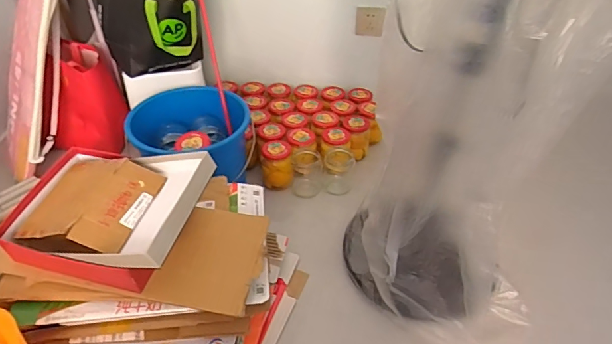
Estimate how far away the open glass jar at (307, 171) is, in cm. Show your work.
Edge pixels: (307, 149), (307, 198)
True size ≈ 13.7 cm
Size in pixels = 198 - 149 = 49 px
Focal length ≈ 430 px
Depth = focal length * true size / size in pixels = 430 * 13.7 / 49 = 120.2 cm
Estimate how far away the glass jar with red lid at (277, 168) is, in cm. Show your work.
Edge pixels: (275, 140), (279, 190)
True size ≈ 14.3 cm
Size in pixels = sqrt((279 - 275)^2 + (190 - 140)^2) = 50 px
Depth = focal length * true size / size in pixels = 430 * 14.3 / 50 = 123.0 cm
